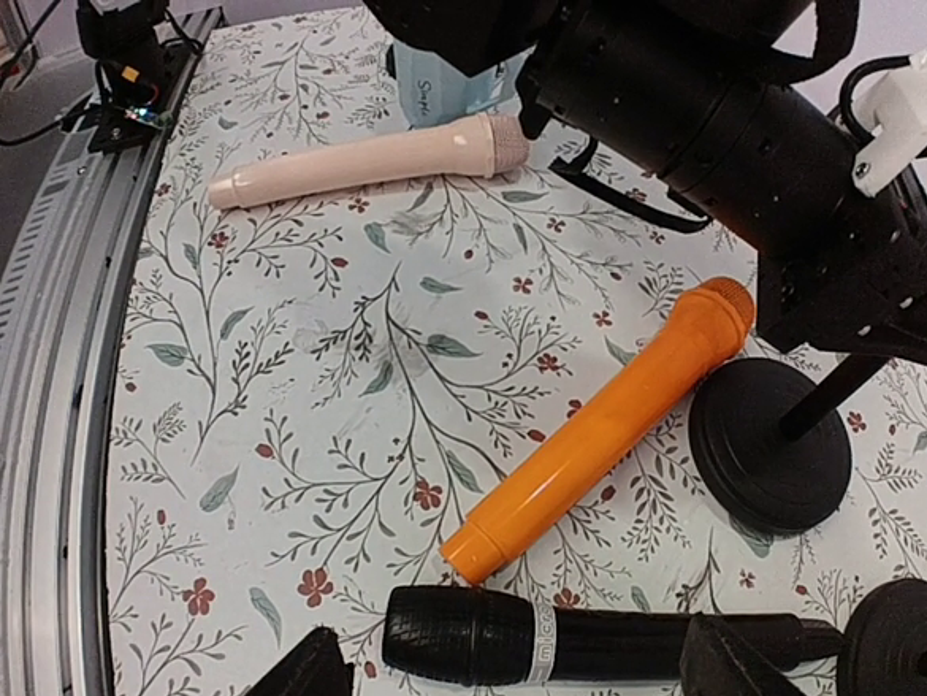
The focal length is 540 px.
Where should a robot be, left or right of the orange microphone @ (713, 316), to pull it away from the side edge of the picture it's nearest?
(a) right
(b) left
(b)
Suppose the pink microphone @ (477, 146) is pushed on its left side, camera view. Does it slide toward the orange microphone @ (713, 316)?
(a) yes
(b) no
(a)
